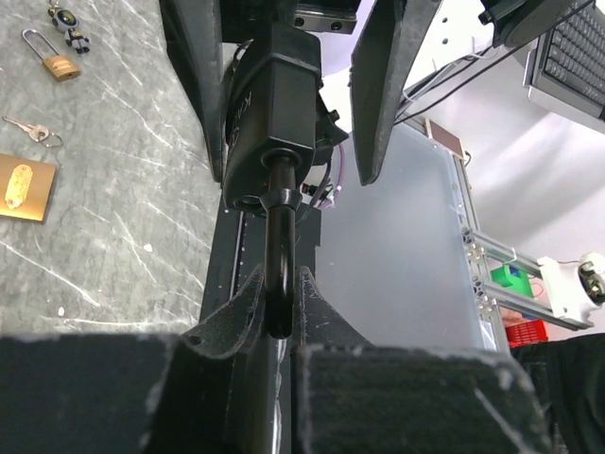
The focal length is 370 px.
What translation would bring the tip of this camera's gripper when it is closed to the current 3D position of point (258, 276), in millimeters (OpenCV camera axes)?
(-8, -2, -26)

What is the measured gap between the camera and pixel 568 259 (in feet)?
5.018

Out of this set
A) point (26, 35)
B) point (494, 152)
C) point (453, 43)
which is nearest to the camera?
point (453, 43)

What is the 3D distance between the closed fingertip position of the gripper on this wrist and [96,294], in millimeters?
303

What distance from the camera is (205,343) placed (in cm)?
7.2

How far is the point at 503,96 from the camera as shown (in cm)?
92.6

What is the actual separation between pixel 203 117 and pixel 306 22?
0.276 ft

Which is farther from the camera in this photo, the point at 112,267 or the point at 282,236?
the point at 112,267

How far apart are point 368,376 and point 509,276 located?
2.970 feet

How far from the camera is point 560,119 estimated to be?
981mm

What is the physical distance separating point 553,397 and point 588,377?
0.088 meters

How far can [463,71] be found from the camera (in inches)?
30.20

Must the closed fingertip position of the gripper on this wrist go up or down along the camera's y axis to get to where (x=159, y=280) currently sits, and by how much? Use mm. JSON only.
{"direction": "down", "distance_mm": 39}

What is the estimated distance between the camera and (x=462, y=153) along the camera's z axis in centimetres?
97.6

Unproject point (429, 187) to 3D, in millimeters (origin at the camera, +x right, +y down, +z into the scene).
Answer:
(283, -92, 814)

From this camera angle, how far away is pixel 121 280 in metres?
0.390

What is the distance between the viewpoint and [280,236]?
0.112 m

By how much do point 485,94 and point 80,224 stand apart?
3.066ft

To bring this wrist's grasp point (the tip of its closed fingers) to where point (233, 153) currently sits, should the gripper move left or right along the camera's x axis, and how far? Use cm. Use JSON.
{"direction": "left", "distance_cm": 1.8}

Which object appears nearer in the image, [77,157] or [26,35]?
[77,157]

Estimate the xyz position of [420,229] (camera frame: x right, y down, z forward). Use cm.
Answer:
(23.3, 0.0, 72.6)

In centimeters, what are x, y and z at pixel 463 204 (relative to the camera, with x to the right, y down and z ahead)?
(38.2, -5.8, 86.7)

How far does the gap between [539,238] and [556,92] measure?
1024mm

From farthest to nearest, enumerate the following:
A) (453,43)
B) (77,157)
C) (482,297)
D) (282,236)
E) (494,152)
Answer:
(494,152)
(482,297)
(77,157)
(453,43)
(282,236)

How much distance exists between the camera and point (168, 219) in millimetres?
447

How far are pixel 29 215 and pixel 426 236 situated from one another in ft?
2.074
